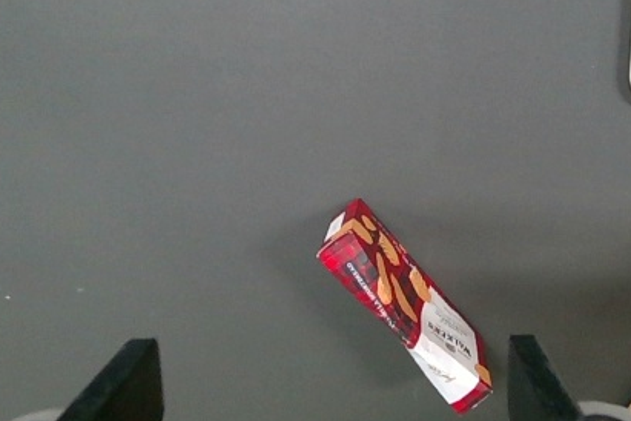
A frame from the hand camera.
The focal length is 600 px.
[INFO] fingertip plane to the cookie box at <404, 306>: 37.9 cm.
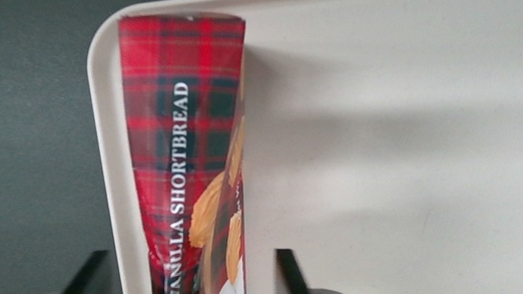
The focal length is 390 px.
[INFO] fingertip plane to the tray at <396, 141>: 7.0 cm.
